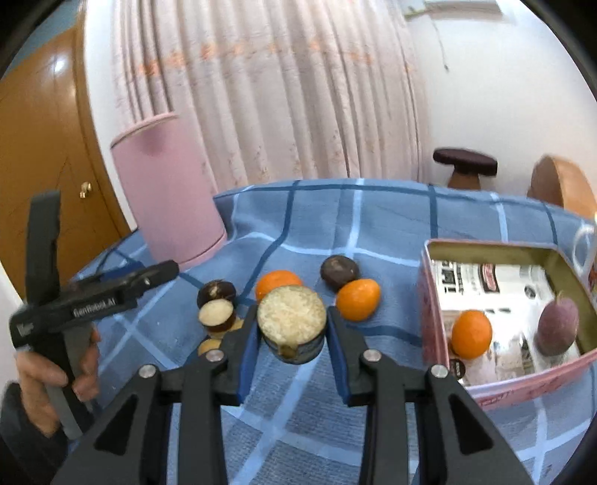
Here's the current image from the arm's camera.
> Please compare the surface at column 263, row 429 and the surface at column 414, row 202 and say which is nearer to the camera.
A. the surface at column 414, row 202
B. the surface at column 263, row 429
B
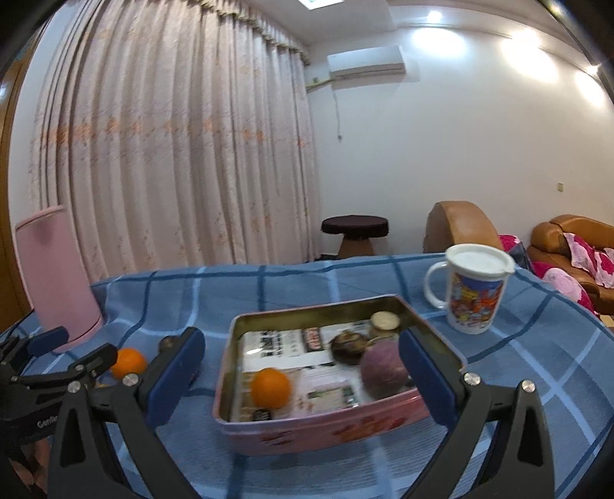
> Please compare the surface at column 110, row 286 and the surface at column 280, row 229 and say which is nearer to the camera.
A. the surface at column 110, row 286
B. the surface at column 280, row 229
A
